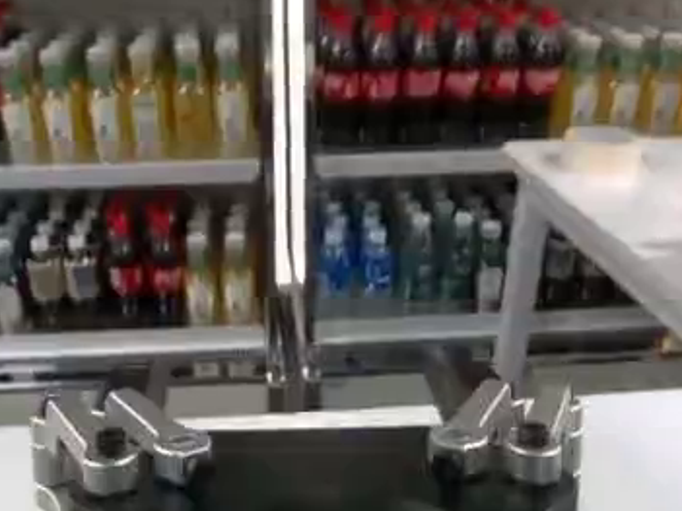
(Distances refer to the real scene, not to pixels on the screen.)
How far is pixel (443, 278) away from pixel (185, 72)?
24.1 in
Which one's nearer, pixel (443, 278) or pixel (168, 168)?
pixel (168, 168)
the depth at pixel (477, 61)?
44.1 in
What's the camera's distance to pixel (508, 109)?
45.6 in
Note to self: check how much farther pixel (187, 302) is from the camera than pixel (185, 72).
6.2 in
For this image, determine the depth of pixel (181, 144).
43.4 in
